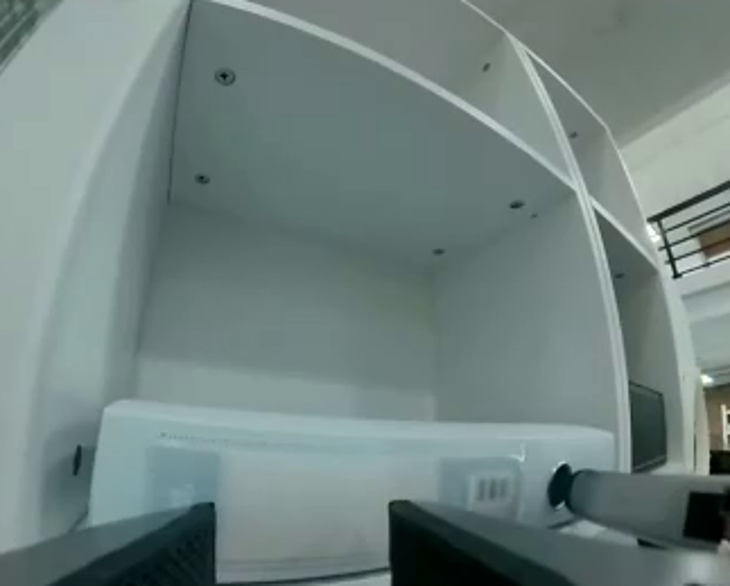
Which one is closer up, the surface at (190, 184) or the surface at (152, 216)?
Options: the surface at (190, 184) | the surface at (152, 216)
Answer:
the surface at (152, 216)
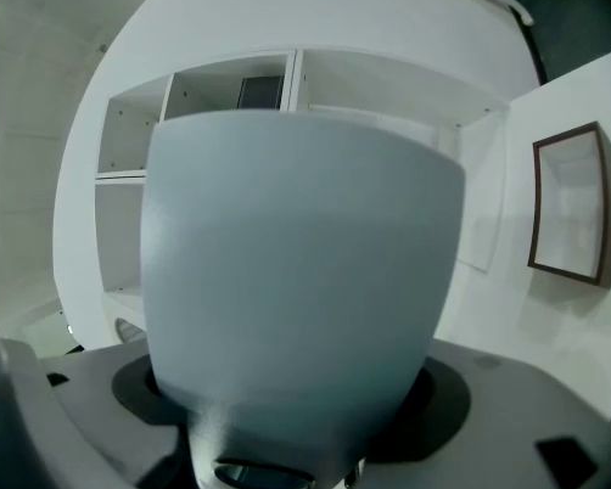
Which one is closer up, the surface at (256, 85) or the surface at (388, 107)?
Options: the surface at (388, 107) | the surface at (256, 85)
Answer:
the surface at (256, 85)
